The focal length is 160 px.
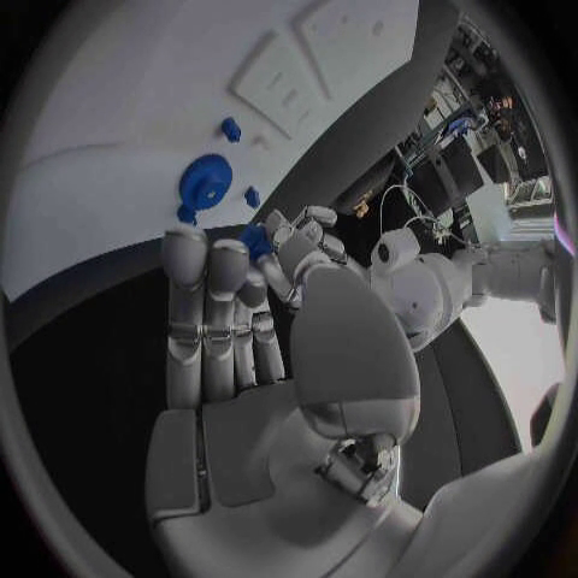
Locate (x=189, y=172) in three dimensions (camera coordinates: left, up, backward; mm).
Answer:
(90, 88, -124)

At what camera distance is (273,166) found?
0.708 feet

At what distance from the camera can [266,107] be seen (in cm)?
11.5

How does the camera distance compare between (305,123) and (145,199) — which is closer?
(145,199)

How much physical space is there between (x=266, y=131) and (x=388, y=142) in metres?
0.459

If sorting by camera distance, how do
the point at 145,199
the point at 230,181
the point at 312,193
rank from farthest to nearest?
the point at 312,193, the point at 230,181, the point at 145,199

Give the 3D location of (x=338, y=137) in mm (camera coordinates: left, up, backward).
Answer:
(-100, 222, -239)

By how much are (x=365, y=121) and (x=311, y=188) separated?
0.186 metres

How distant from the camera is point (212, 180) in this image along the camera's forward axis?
0.140m

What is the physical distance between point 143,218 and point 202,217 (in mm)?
87

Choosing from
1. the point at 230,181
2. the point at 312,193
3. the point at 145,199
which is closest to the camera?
the point at 145,199

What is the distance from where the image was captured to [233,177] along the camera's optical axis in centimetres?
18.3

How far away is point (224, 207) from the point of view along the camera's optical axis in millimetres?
225

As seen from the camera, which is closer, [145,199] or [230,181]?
[145,199]

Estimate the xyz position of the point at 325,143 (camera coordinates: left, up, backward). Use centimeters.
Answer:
(-7.3, 20.3, -23.6)

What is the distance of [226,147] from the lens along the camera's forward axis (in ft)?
0.449

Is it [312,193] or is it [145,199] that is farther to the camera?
[312,193]

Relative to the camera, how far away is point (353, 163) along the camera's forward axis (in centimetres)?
37.9

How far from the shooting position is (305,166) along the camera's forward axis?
0.272 meters

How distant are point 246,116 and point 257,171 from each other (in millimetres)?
85

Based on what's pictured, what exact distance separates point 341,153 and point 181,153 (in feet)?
1.053

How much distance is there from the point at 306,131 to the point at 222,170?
128 mm

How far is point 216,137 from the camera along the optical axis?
0.391ft
